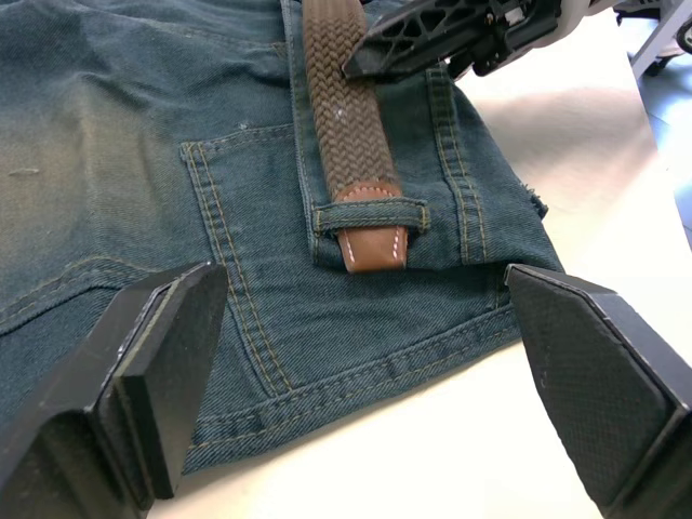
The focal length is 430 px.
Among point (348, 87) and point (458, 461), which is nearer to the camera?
point (458, 461)

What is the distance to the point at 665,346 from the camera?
0.063 meters

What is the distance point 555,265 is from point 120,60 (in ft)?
0.848

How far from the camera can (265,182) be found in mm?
207

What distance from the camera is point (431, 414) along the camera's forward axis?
172 millimetres

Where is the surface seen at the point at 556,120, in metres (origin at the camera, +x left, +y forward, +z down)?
(-0.150, 0.297, -0.097)

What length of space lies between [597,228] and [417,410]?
0.155 metres

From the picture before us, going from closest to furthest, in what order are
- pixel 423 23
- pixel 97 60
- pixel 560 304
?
1. pixel 560 304
2. pixel 423 23
3. pixel 97 60

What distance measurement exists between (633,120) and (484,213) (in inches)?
7.98

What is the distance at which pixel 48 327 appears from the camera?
168mm

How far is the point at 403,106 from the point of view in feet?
0.741

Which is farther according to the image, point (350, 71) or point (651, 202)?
point (651, 202)

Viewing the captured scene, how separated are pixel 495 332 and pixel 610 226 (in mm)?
116

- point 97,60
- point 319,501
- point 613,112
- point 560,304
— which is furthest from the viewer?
point 613,112

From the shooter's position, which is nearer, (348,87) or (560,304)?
(560,304)

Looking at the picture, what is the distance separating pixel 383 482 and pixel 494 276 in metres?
0.099

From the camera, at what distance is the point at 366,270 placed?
17.3 cm

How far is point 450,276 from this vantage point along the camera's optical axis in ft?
0.632

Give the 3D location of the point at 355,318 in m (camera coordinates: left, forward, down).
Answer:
(-0.005, 0.177, 0.025)

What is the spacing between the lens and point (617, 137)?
0.964 feet

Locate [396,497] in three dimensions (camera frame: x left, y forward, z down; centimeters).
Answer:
(-1.9, 15.4, 8.7)

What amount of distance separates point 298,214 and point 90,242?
9.3 centimetres

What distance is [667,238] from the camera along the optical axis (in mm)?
242
